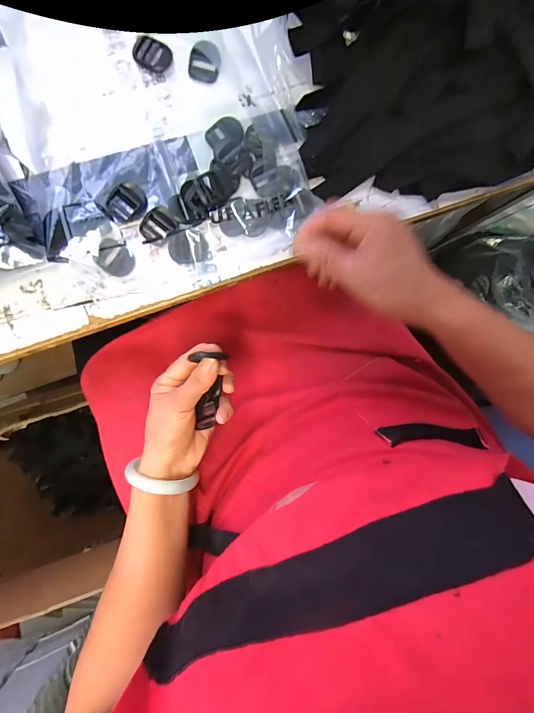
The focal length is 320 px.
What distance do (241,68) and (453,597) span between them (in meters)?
0.47

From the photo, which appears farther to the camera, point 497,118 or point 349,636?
point 497,118

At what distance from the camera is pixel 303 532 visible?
0.740 feet

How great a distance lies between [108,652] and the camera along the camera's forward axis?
0.27 metres

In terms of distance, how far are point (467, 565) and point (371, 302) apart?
180 mm

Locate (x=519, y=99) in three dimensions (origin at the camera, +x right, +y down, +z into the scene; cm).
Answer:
(24.1, -24.5, 31.0)

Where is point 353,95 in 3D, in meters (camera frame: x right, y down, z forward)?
(0.091, -0.277, 0.344)

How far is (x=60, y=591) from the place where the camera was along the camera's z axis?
0.66 metres

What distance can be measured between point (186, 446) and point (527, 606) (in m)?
0.25

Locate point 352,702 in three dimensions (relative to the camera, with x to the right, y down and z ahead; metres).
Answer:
(0.038, 0.154, 0.145)

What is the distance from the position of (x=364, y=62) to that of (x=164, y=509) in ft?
1.60

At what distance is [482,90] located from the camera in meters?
0.32

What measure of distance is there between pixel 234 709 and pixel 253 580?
0.07m

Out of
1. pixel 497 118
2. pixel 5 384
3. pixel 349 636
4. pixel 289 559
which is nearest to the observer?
pixel 349 636

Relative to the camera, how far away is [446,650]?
145 mm

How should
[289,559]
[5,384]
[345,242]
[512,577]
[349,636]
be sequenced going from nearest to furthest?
[512,577] < [349,636] < [289,559] < [345,242] < [5,384]

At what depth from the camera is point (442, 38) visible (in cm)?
30.9

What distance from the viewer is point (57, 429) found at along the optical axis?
0.89m

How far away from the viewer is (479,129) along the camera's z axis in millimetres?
329

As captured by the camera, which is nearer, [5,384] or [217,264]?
[217,264]

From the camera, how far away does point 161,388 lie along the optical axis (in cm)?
31.9

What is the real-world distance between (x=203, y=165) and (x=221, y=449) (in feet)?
1.04
